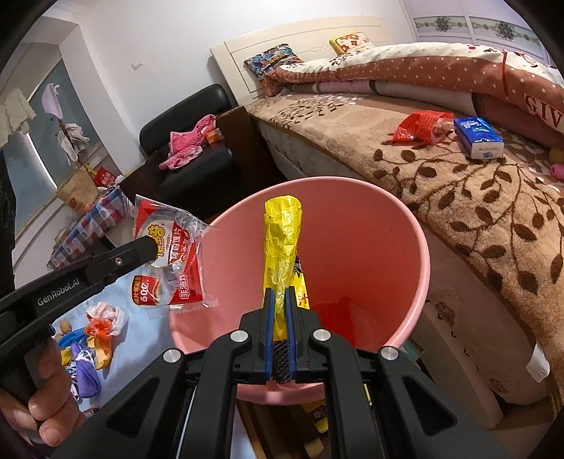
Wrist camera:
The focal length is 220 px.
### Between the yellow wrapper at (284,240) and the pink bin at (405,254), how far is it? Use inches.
It's about 4.0 inches.

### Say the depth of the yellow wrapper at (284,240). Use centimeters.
Roughly 13.2 centimeters from the viewpoint.

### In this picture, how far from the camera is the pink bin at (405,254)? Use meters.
About 0.155 meters.

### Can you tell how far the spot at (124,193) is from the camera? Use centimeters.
Looks like 108.3 centimeters.

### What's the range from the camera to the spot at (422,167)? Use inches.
Roughly 8.5 inches from the viewpoint.

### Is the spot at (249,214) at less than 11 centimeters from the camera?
no

